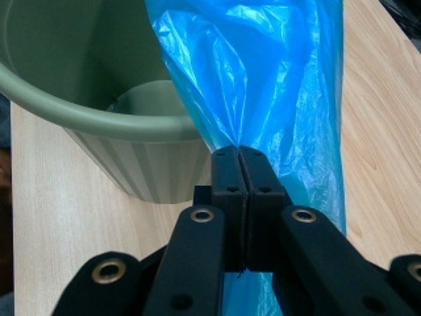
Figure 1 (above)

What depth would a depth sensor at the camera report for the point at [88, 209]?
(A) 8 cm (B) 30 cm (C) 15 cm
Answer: (B) 30 cm
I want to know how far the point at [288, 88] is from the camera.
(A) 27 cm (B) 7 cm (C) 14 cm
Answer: (C) 14 cm
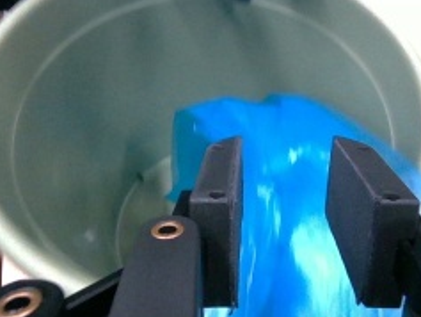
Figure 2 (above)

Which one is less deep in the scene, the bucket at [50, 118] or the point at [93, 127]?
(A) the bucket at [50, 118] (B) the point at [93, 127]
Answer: (A) the bucket at [50, 118]
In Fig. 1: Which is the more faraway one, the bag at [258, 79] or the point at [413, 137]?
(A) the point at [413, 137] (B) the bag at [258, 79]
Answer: (A) the point at [413, 137]
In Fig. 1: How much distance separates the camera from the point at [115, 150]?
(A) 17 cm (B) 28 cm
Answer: (A) 17 cm
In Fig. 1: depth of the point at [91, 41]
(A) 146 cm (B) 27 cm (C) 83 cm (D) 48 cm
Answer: (B) 27 cm
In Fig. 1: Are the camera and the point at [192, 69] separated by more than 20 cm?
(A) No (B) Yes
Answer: (A) No
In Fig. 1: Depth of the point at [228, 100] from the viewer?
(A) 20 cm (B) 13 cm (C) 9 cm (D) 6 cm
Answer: (B) 13 cm
